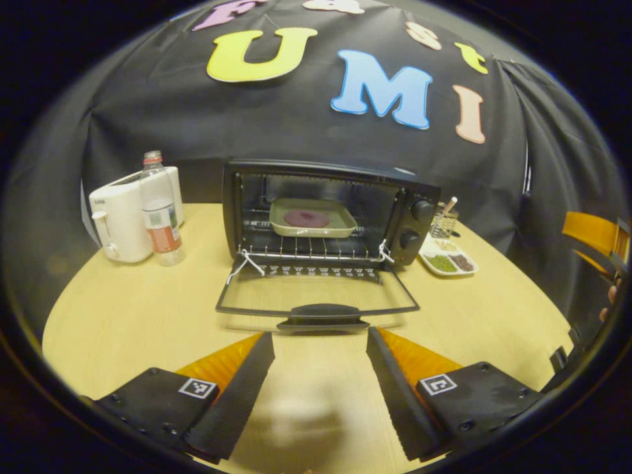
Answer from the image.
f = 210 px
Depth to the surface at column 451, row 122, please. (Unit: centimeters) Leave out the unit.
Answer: 56.9
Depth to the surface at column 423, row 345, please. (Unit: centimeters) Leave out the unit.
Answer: 24.4
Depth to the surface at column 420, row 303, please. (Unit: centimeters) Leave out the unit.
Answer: 32.9
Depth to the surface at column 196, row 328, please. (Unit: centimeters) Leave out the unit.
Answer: 23.8
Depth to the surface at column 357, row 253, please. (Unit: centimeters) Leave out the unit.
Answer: 40.8
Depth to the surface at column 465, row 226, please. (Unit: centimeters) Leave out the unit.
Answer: 72.0
